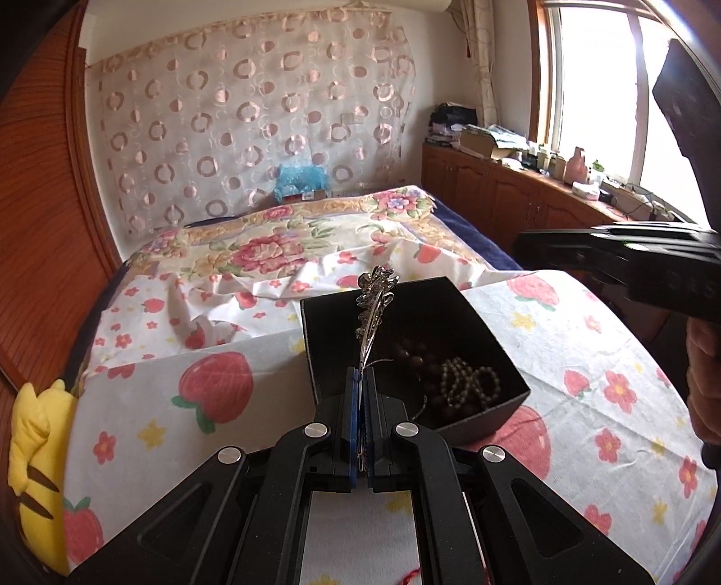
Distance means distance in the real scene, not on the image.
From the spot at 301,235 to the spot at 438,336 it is 91.8 cm.
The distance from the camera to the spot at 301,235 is 105.0 cm.
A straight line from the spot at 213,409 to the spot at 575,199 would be 143.8 cm long.
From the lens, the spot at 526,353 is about 23.6 cm away.
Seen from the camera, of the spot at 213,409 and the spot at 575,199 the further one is the spot at 575,199.
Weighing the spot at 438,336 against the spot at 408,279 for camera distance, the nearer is the spot at 438,336.
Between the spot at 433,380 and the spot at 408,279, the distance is 58.6 cm.
